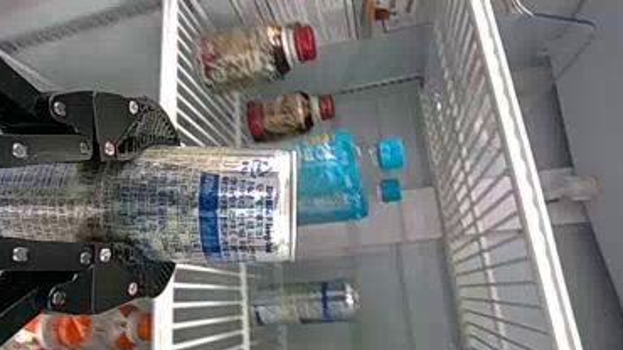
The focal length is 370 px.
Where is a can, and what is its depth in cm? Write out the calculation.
Position in the image: (192, 202)
Edges: (142, 153), (142, 251)
Span in the image = 251 - 153 = 98 px
True span ~ 4.1 cm
Distance = focal length * true span / span in the image = 370 * 4.1 / 98 = 15.5 cm
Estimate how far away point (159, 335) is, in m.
0.287
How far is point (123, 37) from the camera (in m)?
0.478
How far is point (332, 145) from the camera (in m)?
0.345
